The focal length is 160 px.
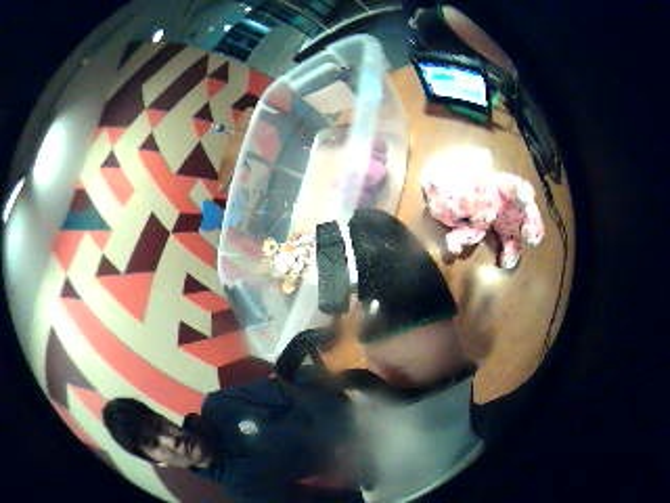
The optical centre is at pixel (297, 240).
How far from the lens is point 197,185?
6.422ft

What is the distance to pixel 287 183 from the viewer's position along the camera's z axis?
398 millimetres

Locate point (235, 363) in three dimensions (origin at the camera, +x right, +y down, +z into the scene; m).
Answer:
(-0.470, 0.940, 0.996)

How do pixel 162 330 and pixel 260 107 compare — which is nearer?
pixel 260 107

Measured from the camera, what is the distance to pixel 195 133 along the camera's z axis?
1.738m

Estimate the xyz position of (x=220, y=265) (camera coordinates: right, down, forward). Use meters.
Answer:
(-0.180, 0.058, 0.359)

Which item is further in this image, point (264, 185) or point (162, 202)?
point (162, 202)

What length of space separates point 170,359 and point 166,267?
92.2 cm

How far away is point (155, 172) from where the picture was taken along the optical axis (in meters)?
1.553

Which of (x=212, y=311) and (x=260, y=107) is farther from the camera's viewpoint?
(x=212, y=311)

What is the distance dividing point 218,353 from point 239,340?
22.1 centimetres

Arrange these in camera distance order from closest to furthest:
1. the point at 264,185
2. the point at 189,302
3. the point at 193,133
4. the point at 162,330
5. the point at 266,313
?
the point at 266,313
the point at 264,185
the point at 162,330
the point at 189,302
the point at 193,133

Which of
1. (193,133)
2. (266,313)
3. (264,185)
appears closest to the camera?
(266,313)

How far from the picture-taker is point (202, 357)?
35.73 inches

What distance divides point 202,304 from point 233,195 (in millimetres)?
1396

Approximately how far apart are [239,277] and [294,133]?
0.370m

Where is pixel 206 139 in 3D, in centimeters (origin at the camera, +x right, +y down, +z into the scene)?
(-128.6, -143.5, 186.0)

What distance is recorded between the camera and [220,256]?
14.30 inches

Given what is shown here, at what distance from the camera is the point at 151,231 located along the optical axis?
4.827 ft

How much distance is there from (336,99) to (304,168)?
19.0 cm

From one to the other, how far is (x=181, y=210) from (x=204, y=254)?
737 millimetres

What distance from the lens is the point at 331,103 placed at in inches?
10.45

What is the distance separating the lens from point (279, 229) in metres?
0.422
